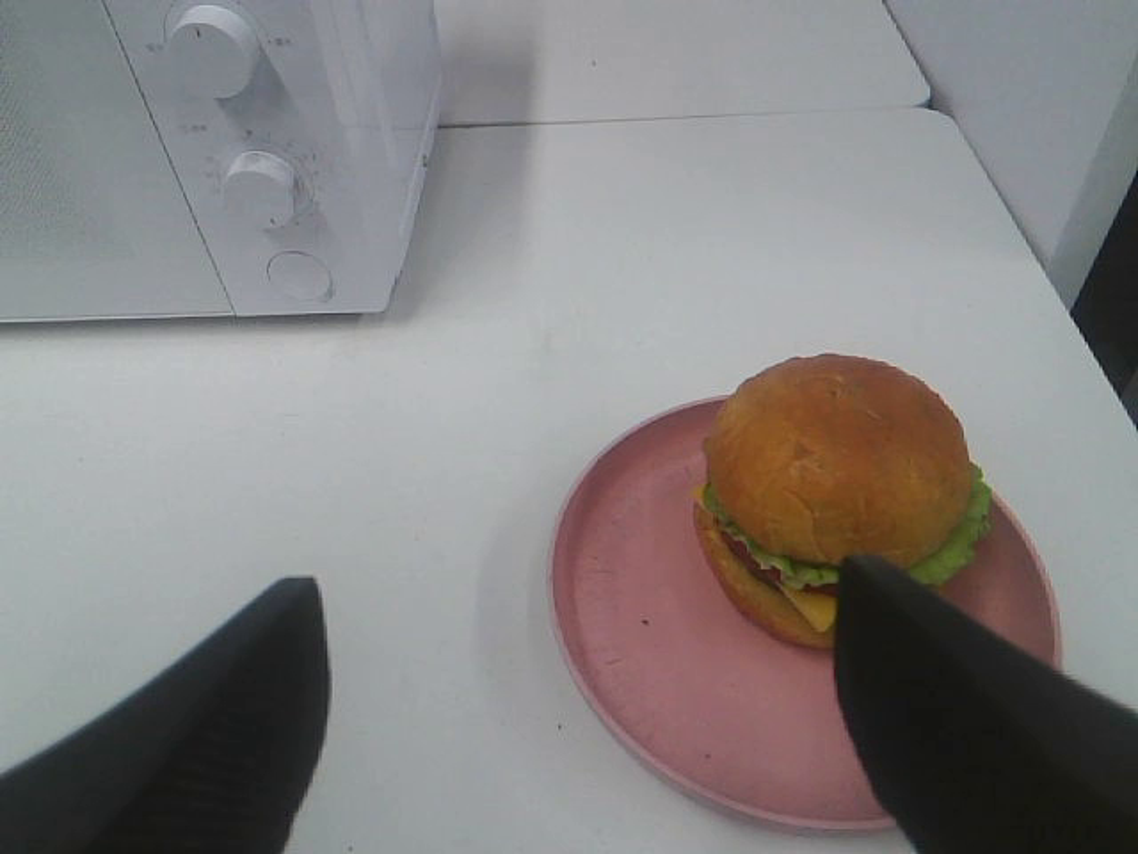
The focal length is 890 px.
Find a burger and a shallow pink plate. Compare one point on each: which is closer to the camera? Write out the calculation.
Burger: pixel (836, 454), depth ≈ 33.4 cm
Shallow pink plate: pixel (724, 707), depth ≈ 37.3 cm
Comparison: 33.4 < 37.3
Closer to the camera: burger
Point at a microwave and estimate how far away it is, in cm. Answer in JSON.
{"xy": [210, 159], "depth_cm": 45.0}
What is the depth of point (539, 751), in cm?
36.3
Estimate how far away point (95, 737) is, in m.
0.07
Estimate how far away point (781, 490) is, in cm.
33.8
